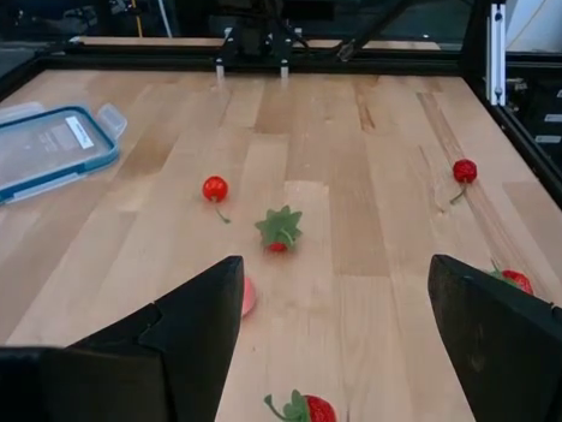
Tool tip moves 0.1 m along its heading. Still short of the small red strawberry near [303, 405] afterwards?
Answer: no
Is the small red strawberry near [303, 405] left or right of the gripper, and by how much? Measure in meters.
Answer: left: 0.005 m
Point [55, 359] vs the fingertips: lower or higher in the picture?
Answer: lower
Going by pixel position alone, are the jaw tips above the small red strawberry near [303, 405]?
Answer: yes
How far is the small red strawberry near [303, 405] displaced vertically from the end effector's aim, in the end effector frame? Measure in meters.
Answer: down: 0.125 m
